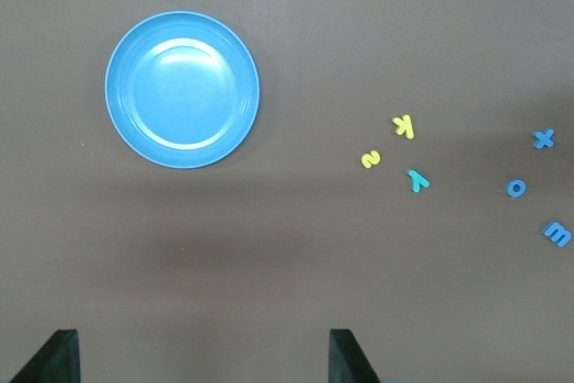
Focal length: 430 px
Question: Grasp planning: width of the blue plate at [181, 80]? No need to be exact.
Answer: approximately 20 cm

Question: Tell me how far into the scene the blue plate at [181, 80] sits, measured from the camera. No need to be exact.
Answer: approximately 56 cm

